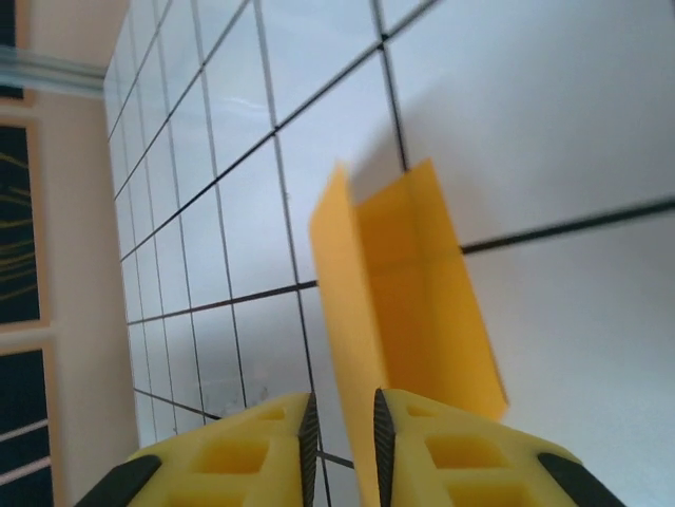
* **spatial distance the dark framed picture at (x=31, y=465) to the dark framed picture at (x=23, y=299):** 234mm
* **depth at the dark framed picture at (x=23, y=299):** 607mm
